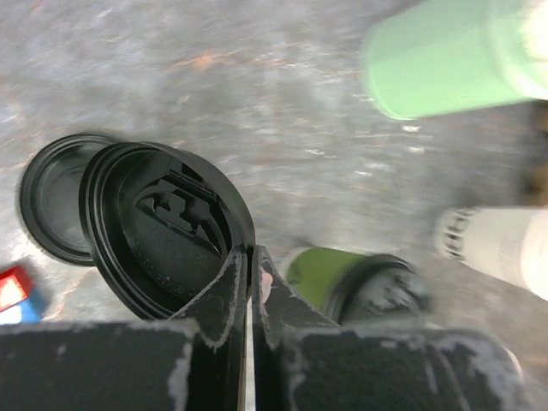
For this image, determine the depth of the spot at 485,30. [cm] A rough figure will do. That's 26 centimeters.
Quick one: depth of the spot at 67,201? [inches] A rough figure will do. Looks like 10 inches.
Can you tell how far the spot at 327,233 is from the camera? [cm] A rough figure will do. The depth is 38 centimeters.
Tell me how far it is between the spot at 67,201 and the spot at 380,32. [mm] My estimate is 315 millimeters.
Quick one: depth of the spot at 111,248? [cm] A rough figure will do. Roughly 18 centimeters.
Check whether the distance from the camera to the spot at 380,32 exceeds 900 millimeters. no
